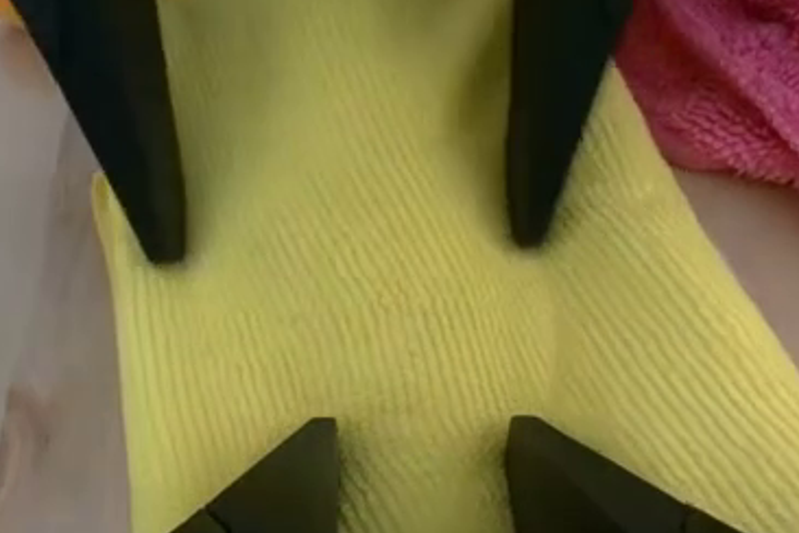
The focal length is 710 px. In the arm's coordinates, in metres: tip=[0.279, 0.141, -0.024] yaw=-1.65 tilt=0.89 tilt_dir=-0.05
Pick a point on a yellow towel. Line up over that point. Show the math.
Yellow towel: pixel (424, 374)
Spot straight below the gripper: (437, 445)
Offset right in the picture ~ -0.002 m
Offset up in the picture ~ 0.012 m
Picture right, in the arm's axes = (cos(yaw), sin(yaw)) = (cos(-1.65), sin(-1.65)) = (-0.079, -0.997)
Picture up, in the arm's axes = (-sin(yaw), cos(yaw)) = (0.997, -0.079)
Move = offset right * picture right + offset up * picture up = -0.002 * (-0.079, -0.997) + 0.012 * (0.997, -0.079) = (0.012, 0.001) m
Goal = tip + move = (0.279, 0.141) + (0.012, 0.001) = (0.291, 0.142) m
Distance to move = sqrt(0.012**2 + 0.001**2) = 0.012 m
Lined up already (within 0.02 m)? 0.012 < 0.02, so yes
